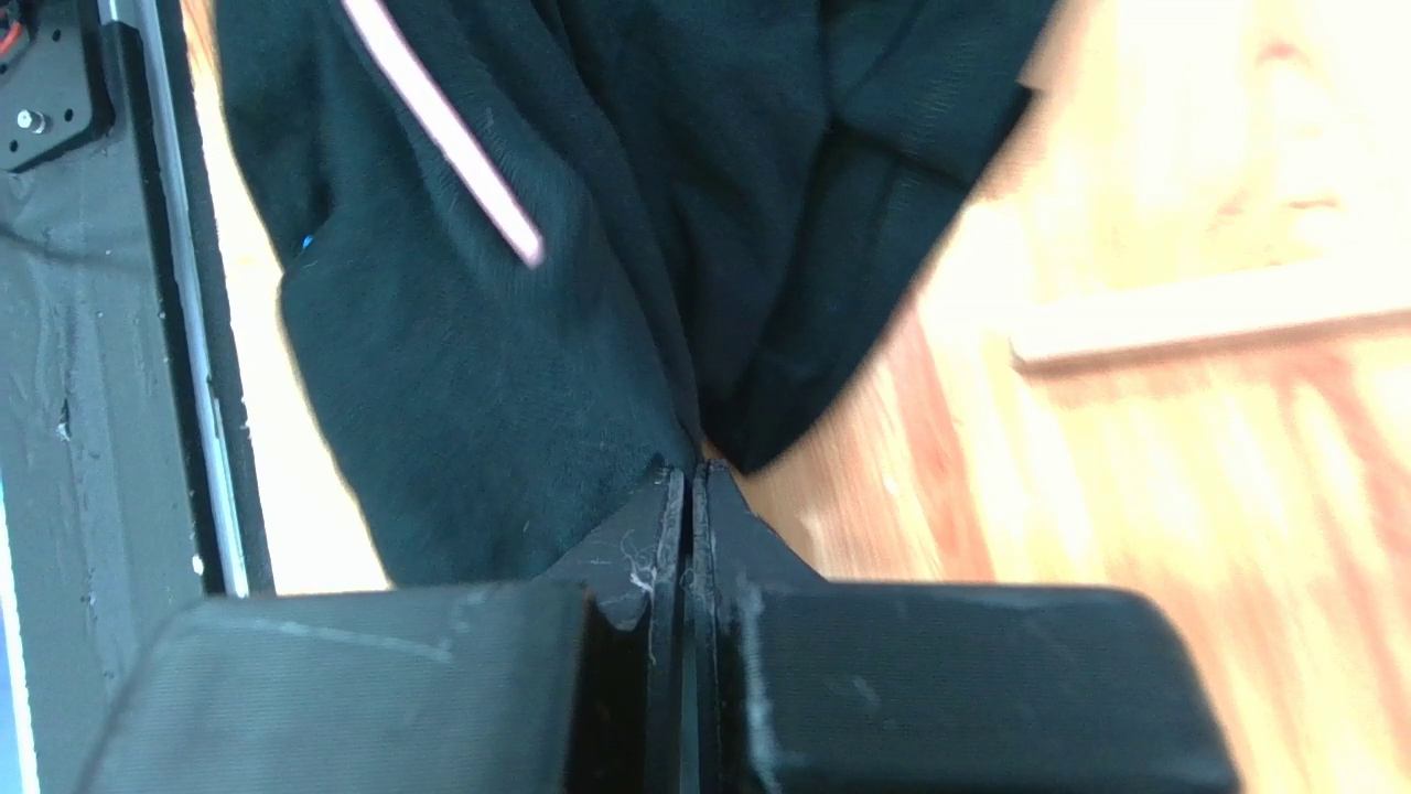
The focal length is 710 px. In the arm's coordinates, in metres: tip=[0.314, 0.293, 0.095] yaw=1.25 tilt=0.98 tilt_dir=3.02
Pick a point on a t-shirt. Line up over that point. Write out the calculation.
T-shirt: pixel (610, 200)
Going straight down, the gripper lands at: (763, 465)
Offset right in the picture: about -0.025 m
Offset up in the picture: about 0.065 m
Picture right, in the arm's axes = (cos(yaw), sin(yaw)) = (cos(1.25), sin(1.25)) = (0.315, 0.949)
Picture up, in the arm's axes = (-sin(yaw), cos(yaw)) = (-0.949, 0.315)
Move = offset right * picture right + offset up * picture up = -0.025 * (0.315, 0.949) + 0.065 * (-0.949, 0.315) = (-0.070, -0.003) m
Target = tip + move = (0.314, 0.293) + (-0.070, -0.003) = (0.244, 0.290) m
Length of the move = sqrt((-0.070)^2 + (-0.003)^2) = 0.070 m
Lined up before the move (within 0.02 m)? 0.070 >= 0.02, so no
